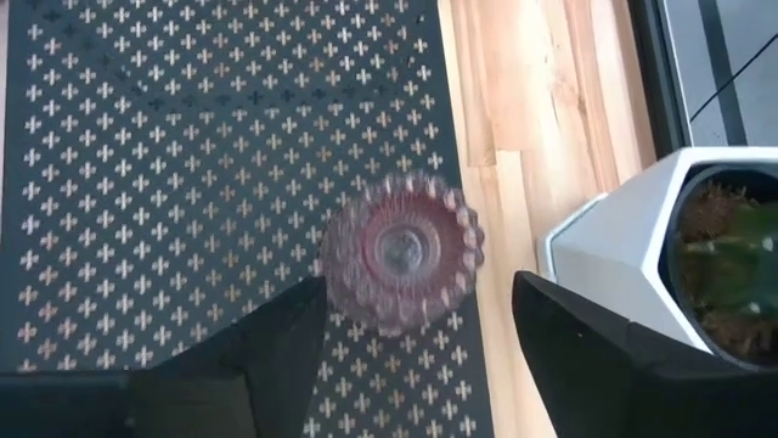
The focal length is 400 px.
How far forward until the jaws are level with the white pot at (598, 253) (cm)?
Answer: 13 cm.
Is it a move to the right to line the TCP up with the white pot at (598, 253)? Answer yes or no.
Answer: Yes.
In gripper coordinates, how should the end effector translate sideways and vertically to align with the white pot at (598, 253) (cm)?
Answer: 12 cm to the right, 5 cm down.
